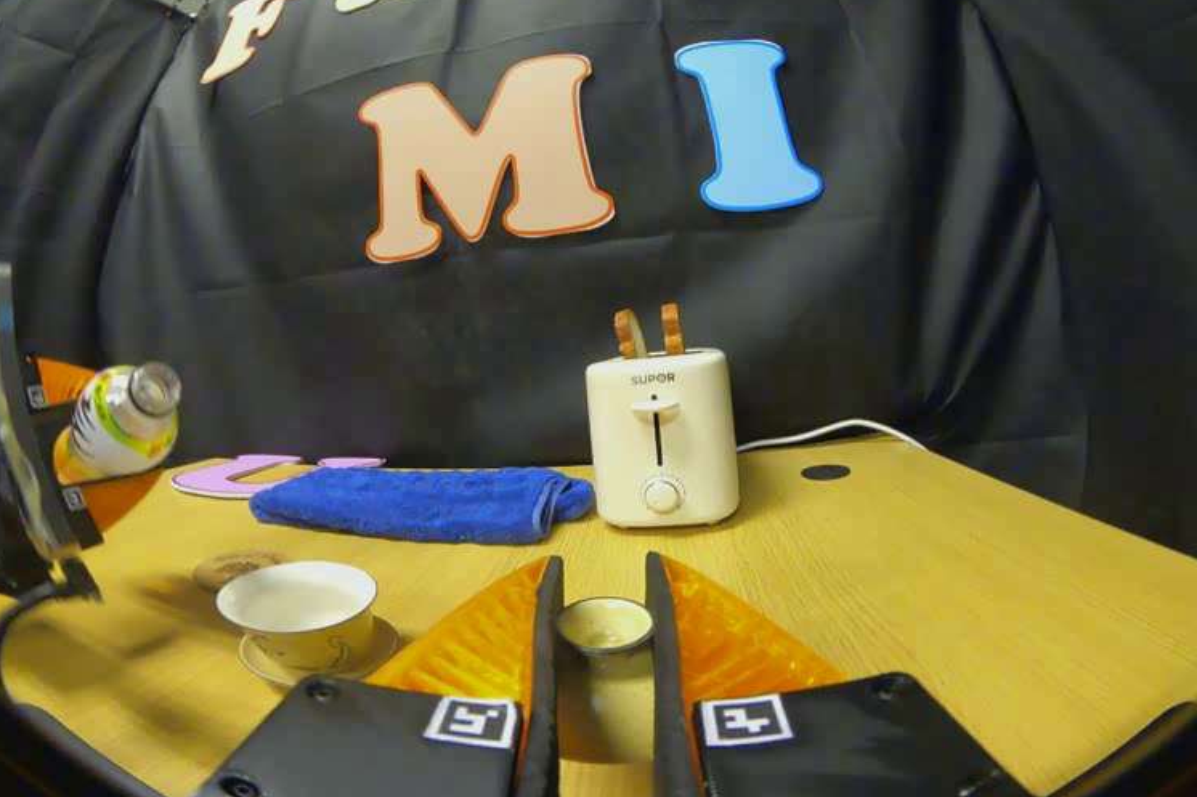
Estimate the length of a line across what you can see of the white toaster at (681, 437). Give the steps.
Actual span ≈ 13.0 cm
Endpoints: (590, 445), (734, 433)
Apparent span = √((734 - 590)² + (445 - 433)²) = 144 px
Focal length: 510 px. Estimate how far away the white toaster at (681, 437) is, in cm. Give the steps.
Distance = focal length · actual span / apparent span = 510 · 13.0 / 144 = 46.0 cm
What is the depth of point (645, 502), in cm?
42.8
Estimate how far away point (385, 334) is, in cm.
79.2
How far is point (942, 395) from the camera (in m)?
0.638
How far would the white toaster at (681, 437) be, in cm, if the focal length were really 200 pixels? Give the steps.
Distance = focal length · actual span / apparent span = 200 · 13.0 / 144 = 18.1 cm
